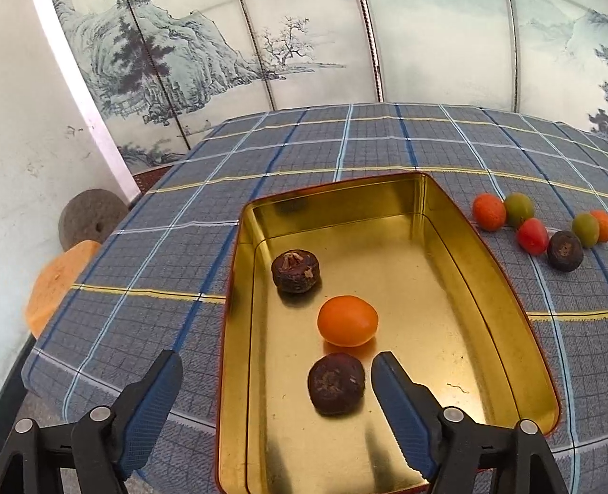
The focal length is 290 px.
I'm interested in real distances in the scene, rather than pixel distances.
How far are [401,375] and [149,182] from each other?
1.815 meters

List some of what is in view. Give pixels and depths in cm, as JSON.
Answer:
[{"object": "gold tin tray", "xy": [511, 333], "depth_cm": 14.3}, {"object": "orange stool", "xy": [55, 280], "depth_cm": 62.3}, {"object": "stone wheel", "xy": [89, 221], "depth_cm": 124.9}, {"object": "painted folding screen", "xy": [321, 39], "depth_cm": 82.9}, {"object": "blue plaid cloth", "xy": [160, 257], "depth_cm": 31.2}, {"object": "orange fruit", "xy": [347, 320], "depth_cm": 17.6}]

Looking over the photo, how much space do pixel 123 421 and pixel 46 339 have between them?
33.3cm

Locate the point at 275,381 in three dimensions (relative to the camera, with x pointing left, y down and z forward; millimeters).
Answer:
(18, 91, 182)

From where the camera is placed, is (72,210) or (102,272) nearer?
(102,272)

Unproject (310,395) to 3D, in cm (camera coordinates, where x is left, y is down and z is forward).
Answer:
(-0.5, 8.6, 15.5)

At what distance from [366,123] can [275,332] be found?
1.436ft

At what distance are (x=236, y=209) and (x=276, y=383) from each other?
233 mm

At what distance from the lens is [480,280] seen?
0.600 ft

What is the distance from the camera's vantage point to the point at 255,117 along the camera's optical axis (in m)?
0.672

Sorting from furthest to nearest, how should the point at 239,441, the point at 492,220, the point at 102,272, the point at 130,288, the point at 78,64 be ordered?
1. the point at 78,64
2. the point at 102,272
3. the point at 130,288
4. the point at 492,220
5. the point at 239,441

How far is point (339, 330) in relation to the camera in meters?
0.176

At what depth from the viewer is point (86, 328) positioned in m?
0.248

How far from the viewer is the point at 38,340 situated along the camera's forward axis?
0.243 metres

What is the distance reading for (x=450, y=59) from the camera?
711mm

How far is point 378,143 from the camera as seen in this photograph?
16.87 inches

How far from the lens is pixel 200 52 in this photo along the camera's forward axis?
1008mm

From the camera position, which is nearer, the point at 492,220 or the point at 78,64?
the point at 492,220
